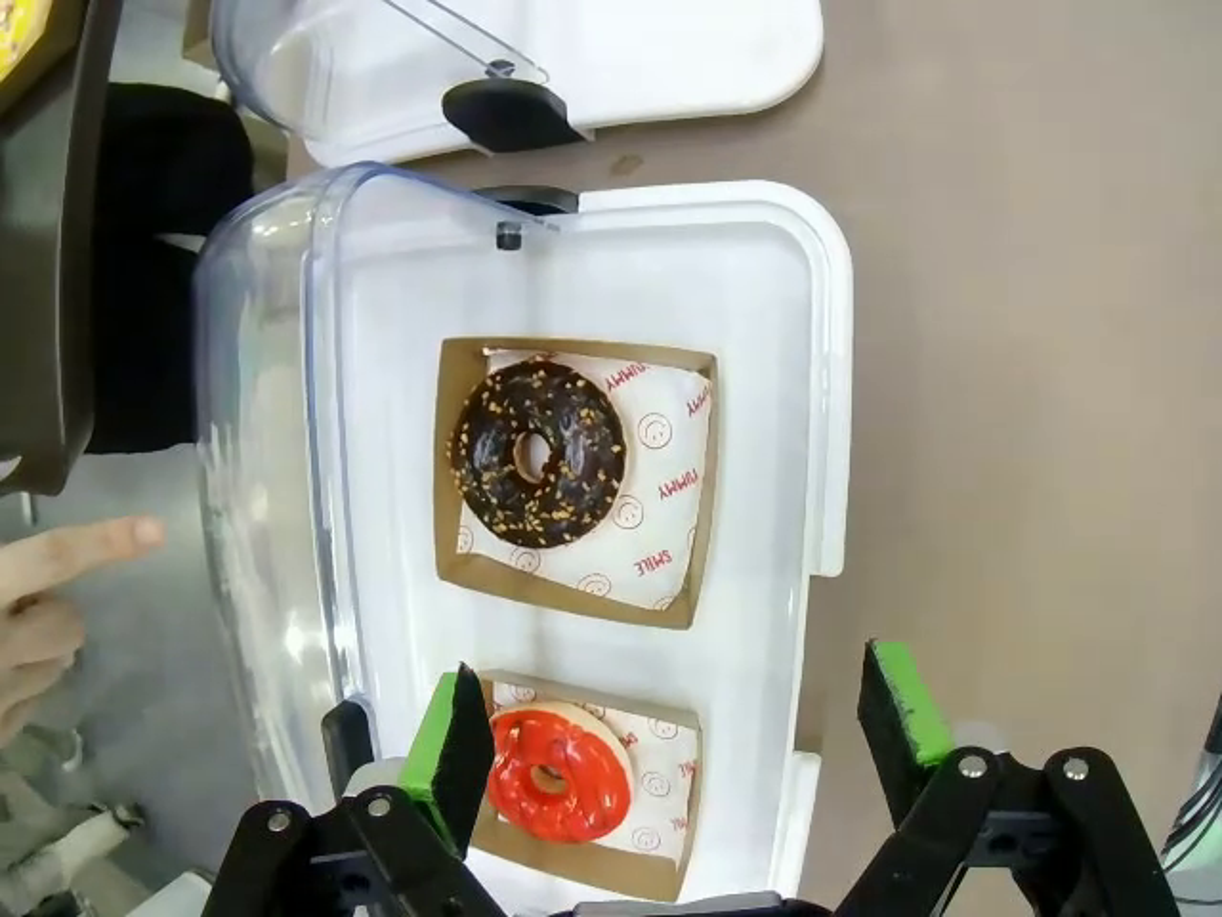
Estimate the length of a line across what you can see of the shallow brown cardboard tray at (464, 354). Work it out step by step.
Physical span: about 13.5 cm
Endpoints: (562, 609), (584, 341)
Apparent span = sqrt((584 - 562)^2 + (609 - 341)^2) = 269 px
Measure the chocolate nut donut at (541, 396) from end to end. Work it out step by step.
Physical span: about 9.2 cm
Endpoints: (474, 390), (603, 518)
Apparent span = sqrt((603 - 474)^2 + (518 - 390)^2) = 182 px
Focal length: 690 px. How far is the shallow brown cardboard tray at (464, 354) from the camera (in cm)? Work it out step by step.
Depth = focal length * physical span / apparent span = 690 * 13.5 / 269 = 34.6 cm
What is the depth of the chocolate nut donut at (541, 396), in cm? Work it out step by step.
Depth = focal length * physical span / apparent span = 690 * 9.2 / 182 = 34.9 cm
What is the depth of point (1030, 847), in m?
0.08
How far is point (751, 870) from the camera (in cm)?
35.3
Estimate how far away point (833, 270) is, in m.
0.28
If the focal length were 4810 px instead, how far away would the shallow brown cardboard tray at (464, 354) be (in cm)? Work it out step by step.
Depth = focal length * physical span / apparent span = 4810 * 13.5 / 269 = 241.4 cm
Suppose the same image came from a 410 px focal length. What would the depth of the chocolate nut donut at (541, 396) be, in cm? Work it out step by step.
Depth = focal length * physical span / apparent span = 410 * 9.2 / 182 = 20.7 cm
